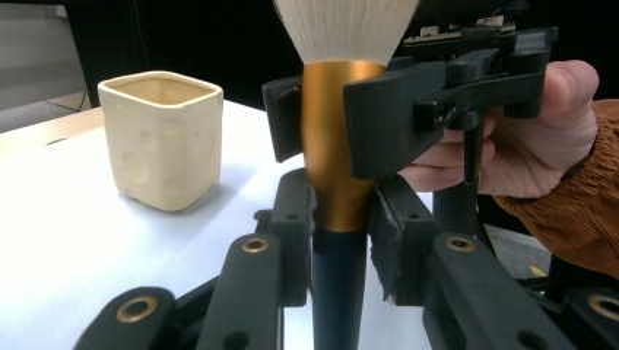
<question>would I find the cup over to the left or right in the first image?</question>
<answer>left</answer>
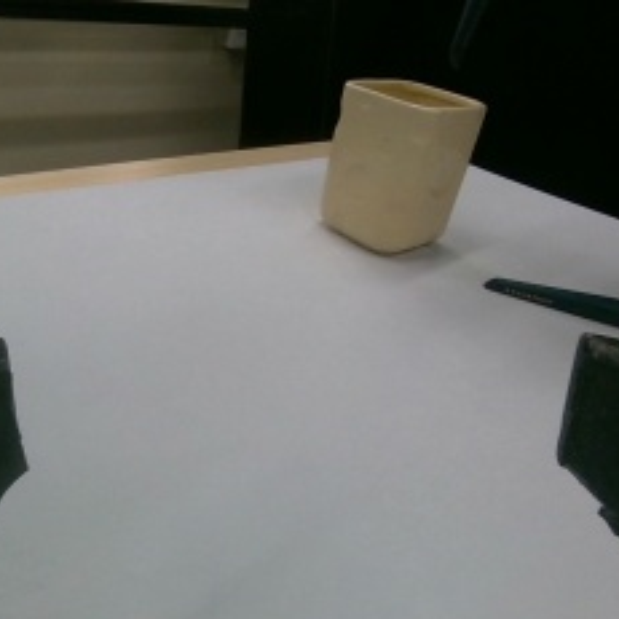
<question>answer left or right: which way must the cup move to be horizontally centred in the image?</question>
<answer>left</answer>
